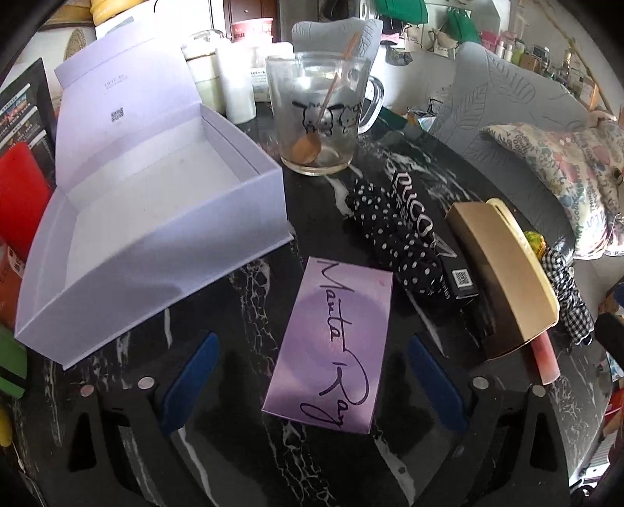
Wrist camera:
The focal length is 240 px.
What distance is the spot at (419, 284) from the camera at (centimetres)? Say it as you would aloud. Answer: twelve centimetres
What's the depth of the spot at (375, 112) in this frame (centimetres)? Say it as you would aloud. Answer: twenty-one centimetres
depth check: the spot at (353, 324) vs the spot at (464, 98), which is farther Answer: the spot at (464, 98)
